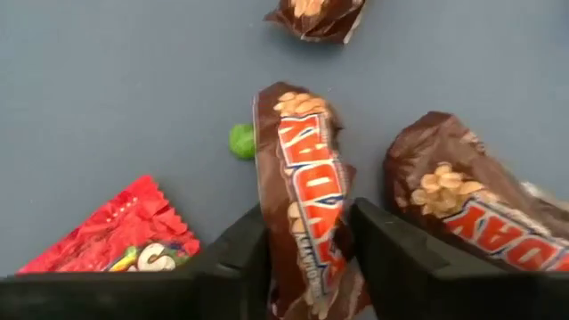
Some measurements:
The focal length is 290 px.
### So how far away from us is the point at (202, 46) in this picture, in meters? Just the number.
0.137

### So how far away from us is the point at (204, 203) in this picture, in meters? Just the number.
0.116

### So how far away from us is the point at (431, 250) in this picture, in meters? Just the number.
0.068

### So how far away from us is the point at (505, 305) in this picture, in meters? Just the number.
0.041

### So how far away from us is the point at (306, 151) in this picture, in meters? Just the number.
0.085

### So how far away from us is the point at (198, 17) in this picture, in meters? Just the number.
0.142

